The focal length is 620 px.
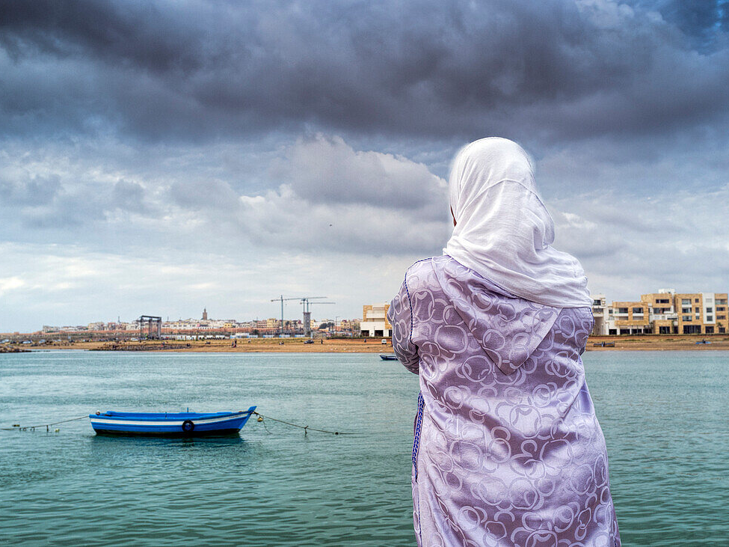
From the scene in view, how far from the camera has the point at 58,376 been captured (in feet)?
194

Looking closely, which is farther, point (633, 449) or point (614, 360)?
point (614, 360)

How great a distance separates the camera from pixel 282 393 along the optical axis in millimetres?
37716

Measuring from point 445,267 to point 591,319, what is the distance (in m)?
0.49

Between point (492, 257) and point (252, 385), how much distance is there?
148 ft

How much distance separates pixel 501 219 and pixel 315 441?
19009mm

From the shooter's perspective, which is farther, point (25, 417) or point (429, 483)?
point (25, 417)

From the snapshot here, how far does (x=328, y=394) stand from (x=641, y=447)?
2122 centimetres

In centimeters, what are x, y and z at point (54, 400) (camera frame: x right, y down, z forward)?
(-1828, 752, 3692)

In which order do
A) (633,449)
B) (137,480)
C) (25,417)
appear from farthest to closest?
(25,417) → (633,449) → (137,480)

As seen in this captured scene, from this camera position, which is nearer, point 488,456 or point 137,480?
point 488,456

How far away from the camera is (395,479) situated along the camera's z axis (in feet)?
45.6

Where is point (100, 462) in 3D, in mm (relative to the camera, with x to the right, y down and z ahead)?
(-7333, 5242, 17342)

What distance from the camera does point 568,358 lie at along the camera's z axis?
1.82 metres

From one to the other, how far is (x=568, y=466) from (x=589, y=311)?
47cm

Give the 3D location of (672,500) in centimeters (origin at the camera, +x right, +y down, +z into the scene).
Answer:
(598, 442, 1186)

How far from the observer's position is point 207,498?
12.7 meters

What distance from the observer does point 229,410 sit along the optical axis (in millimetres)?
29982

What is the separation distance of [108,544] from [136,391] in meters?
35.2

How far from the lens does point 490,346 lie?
5.66 feet

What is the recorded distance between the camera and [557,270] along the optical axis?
1.82m

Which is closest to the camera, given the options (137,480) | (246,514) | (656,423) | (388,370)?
(246,514)

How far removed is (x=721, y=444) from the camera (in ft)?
60.5
